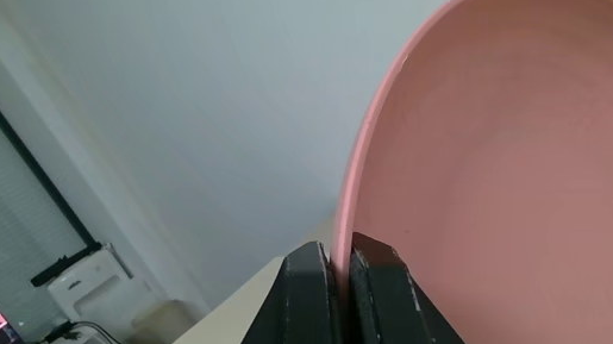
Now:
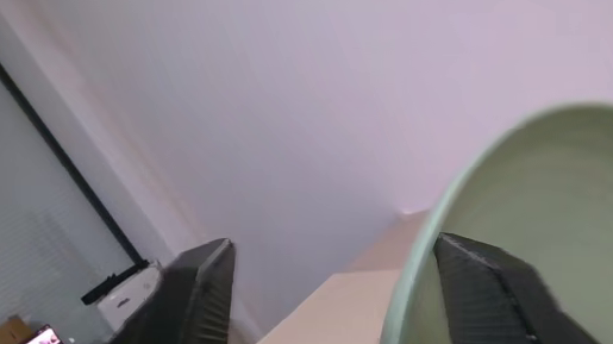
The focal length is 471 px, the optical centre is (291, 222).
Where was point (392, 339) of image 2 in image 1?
moved
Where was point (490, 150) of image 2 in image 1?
moved
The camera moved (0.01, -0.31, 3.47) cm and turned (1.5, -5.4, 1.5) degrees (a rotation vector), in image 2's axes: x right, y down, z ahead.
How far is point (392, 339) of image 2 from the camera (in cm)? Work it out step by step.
In image 1: it moved, so can't triangulate
Depth by eye ~ 9.0 cm
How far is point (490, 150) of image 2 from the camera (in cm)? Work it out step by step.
In image 1: it moved, so can't triangulate
Depth by eye ~ 11.4 cm
